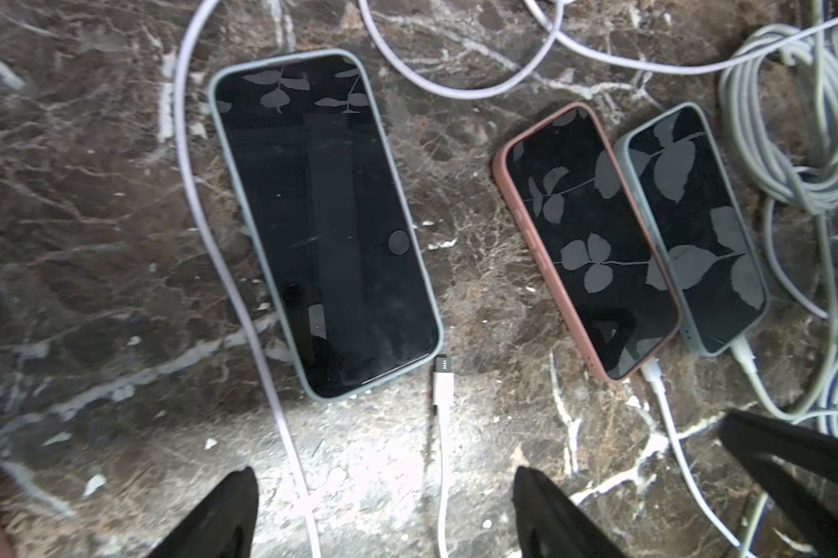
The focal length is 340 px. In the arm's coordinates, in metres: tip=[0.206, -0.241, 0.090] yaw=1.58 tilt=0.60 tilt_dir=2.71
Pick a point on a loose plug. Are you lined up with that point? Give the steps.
Loose plug: pixel (443, 379)
Going straight down, the gripper lands at: (339, 410)
Gap right in the image ≈ 0.053 m
Gap up in the image ≈ 0.013 m
Image right, in the arm's axes = (cos(yaw), sin(yaw)) = (cos(1.58), sin(1.58)) = (-0.009, 1.000)
Image up, in the arm's axes = (-sin(yaw), cos(yaw)) = (-1.000, -0.009)
Move = gap right · image right + gap up · image up = 0.053 · (-0.009, 1.000) + 0.013 · (-1.000, -0.009) = (-0.013, 0.053) m
New position = tip + move = (0.206, -0.241) + (-0.013, 0.053) = (0.193, -0.188) m
Distance to move = √((-0.013)² + 0.053²) = 0.055 m
Lined up (within 0.02 m)? 0.055 ≥ 0.02, so no
